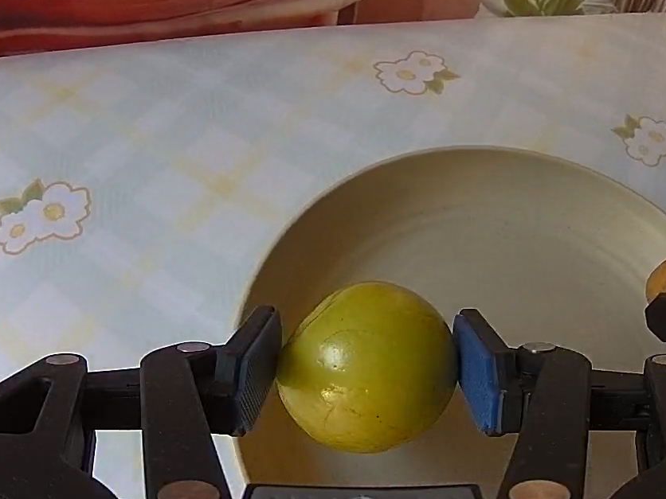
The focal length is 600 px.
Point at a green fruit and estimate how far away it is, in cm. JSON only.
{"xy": [366, 368], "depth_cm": 12.4}
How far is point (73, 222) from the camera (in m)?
0.223
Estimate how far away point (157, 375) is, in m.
0.091
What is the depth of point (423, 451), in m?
0.177
